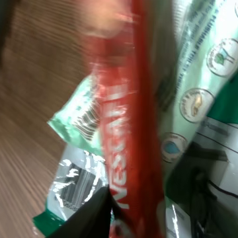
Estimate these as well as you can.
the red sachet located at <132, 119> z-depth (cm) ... 7.2
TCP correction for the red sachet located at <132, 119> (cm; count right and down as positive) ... (-0.6, -4.1)
